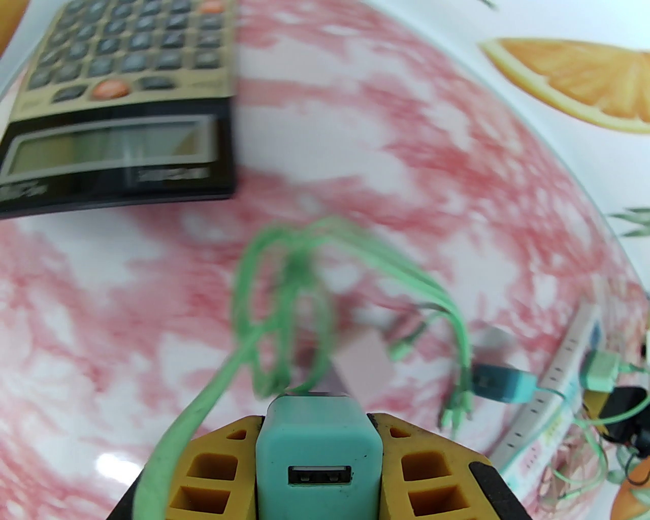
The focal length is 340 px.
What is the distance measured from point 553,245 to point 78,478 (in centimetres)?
46.4

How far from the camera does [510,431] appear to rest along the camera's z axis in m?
0.252

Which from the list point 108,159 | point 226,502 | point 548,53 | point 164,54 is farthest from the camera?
point 548,53

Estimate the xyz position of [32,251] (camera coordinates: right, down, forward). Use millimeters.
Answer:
(-163, -6, 143)

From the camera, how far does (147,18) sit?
156mm

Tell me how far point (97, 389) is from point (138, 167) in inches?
4.82

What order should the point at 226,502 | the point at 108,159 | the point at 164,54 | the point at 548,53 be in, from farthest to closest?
the point at 548,53, the point at 164,54, the point at 108,159, the point at 226,502

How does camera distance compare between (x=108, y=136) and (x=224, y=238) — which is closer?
(x=108, y=136)

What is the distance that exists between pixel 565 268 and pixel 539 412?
166 millimetres

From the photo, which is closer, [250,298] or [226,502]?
[226,502]

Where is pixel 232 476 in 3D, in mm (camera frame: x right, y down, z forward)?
(-17, 45, 59)

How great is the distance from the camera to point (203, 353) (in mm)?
176

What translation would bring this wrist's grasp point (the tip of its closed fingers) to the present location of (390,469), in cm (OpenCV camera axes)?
(2.2, 0.0, -2.8)

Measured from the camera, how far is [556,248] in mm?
303

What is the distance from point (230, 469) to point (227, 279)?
131mm

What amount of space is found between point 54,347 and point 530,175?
16.74 inches

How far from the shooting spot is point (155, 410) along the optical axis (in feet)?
0.533

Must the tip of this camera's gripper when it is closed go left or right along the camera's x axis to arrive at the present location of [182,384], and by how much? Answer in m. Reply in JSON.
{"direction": "left", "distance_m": 0.068}

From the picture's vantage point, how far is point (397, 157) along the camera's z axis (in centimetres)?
23.2

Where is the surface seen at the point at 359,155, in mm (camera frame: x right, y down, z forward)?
(29, -71, 221)

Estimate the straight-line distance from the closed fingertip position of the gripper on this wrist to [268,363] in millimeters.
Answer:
99

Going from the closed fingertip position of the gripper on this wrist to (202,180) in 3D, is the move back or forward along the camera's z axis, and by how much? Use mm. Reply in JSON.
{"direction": "forward", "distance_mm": 50}

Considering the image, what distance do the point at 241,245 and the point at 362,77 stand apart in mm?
156

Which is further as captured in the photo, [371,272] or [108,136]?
[371,272]

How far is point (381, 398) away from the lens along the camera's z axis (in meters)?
0.211

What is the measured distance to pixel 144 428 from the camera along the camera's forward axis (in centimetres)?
15.9

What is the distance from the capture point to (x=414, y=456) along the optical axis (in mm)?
67
